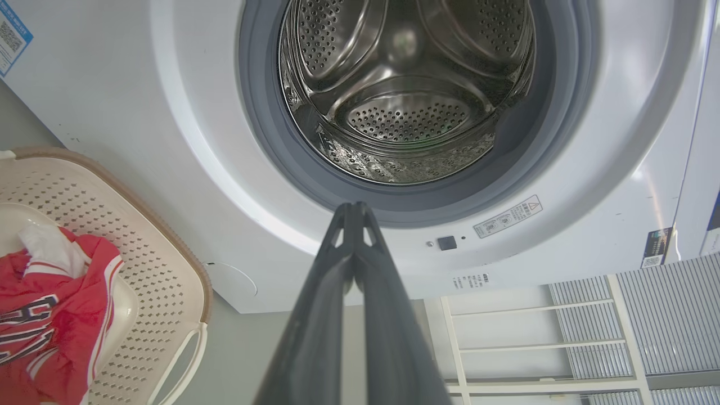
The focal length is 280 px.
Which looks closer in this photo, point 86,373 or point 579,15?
point 579,15

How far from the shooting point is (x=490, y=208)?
342 millimetres

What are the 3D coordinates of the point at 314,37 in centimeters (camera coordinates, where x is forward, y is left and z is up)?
(61.0, 9.8, 34.9)

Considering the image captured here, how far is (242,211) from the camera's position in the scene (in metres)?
0.387

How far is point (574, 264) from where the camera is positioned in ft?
1.132

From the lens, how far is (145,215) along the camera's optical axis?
35.6 cm

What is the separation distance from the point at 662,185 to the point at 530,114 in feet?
0.486

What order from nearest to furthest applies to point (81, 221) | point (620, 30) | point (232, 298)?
point (620, 30), point (81, 221), point (232, 298)

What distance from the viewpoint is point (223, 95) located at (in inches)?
12.25

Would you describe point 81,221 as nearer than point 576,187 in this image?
No

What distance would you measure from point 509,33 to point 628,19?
0.356 meters

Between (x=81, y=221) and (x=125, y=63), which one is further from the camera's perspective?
(x=81, y=221)

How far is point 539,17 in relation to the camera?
8.98 inches

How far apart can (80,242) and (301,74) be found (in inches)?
20.21

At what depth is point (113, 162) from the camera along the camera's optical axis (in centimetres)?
37.5

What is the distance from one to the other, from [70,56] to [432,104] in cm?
61.9

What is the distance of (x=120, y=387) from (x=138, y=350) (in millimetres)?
50

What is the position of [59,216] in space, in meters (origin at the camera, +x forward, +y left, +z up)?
(0.357, 0.403, -0.029)

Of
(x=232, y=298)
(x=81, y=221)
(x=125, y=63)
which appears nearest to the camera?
(x=125, y=63)

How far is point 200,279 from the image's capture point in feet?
1.319

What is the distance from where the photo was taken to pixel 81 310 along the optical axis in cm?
28.8

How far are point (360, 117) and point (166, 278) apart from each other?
0.523 meters

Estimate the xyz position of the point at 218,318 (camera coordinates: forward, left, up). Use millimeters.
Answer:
(563, 286, -251)
